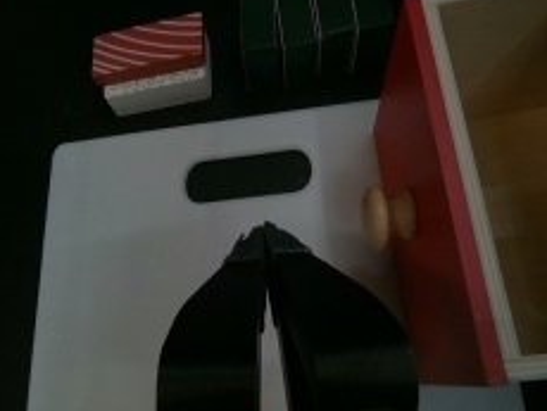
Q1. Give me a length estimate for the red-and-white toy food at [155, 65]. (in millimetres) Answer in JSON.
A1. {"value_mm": 82}

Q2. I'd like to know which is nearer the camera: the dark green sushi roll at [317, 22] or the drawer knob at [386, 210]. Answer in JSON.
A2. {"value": "drawer knob"}

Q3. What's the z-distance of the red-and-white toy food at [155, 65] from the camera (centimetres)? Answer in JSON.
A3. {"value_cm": 25.8}

